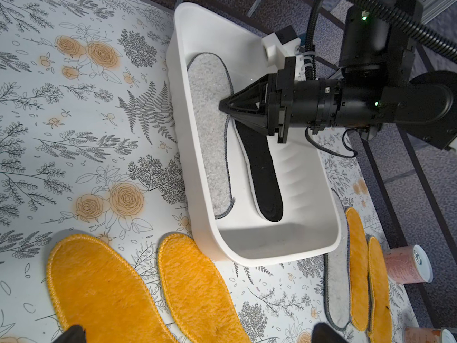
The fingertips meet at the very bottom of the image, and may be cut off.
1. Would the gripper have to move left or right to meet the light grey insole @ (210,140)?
right
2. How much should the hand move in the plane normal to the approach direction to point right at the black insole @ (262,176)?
right by 4.3 inches and down by 2.0 inches
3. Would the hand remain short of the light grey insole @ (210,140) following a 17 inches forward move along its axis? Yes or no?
no
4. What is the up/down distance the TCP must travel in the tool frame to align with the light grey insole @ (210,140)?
up by 0.3 inches
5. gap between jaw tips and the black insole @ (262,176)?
~12.7 inches
